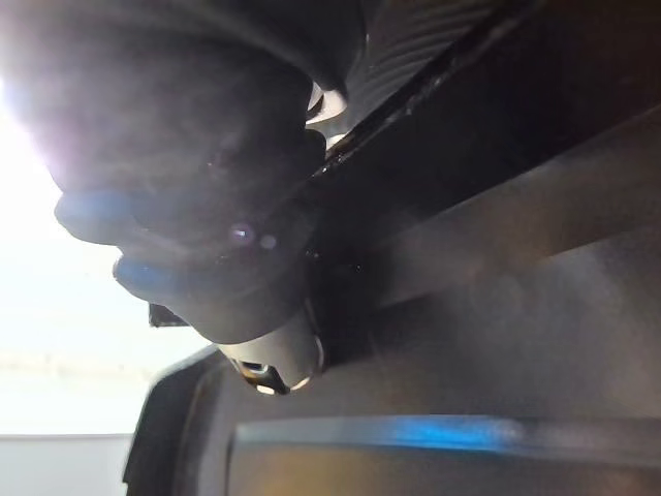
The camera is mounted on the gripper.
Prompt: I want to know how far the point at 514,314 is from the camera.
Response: 7.6 centimetres

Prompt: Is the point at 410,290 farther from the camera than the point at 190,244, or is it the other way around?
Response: the point at 410,290

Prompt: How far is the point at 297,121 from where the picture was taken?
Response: 6.3 centimetres

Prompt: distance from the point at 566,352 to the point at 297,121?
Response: 7.7 centimetres

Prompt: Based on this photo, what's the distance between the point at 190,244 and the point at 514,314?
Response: 7.8 centimetres

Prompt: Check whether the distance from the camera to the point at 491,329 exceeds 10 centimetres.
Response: no

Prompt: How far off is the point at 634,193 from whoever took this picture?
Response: 6.2 centimetres

